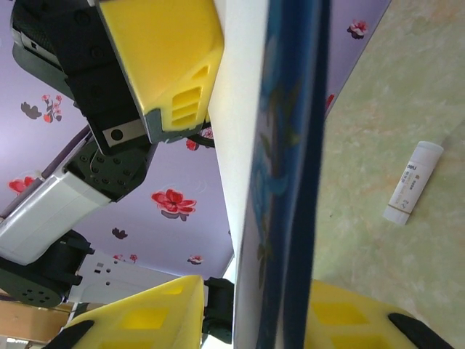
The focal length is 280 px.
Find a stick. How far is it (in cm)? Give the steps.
Position in the image: (413, 182)
Opposite edges: (393, 221), (432, 142)
Size in the image = √((432 − 393)² + (221 − 142)²) = 88 px
Real size ≈ 9.7 cm
Distance = focal length × real size / size in the image = 280 × 9.7 / 88 = 30.9 cm
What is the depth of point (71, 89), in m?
0.134
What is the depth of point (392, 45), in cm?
46.3
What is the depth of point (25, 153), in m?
0.659
